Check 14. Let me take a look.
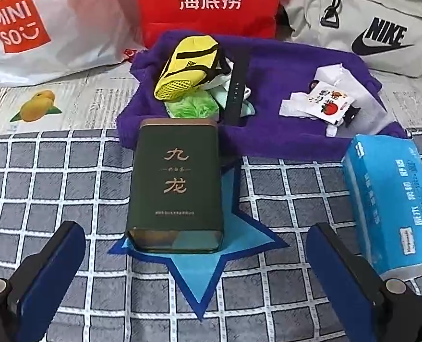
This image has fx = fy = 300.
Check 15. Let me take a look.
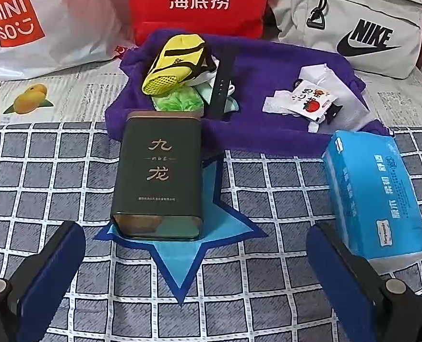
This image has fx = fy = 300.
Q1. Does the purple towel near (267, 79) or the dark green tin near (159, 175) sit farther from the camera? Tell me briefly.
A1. It's the purple towel.

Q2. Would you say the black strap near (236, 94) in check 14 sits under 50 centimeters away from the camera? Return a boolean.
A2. true

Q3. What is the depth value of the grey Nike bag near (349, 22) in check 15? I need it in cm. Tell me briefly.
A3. Approximately 42.2 centimeters.

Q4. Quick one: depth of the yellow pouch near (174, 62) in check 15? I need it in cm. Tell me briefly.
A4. Roughly 36.9 centimeters.

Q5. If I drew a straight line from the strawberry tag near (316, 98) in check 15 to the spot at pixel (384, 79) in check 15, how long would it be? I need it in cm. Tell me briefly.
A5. 24.5 centimeters or so.

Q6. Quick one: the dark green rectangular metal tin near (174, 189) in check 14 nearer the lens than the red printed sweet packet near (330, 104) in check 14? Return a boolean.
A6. true

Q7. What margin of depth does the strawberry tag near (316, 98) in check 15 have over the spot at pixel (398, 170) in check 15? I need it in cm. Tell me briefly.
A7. 9.3 centimeters.

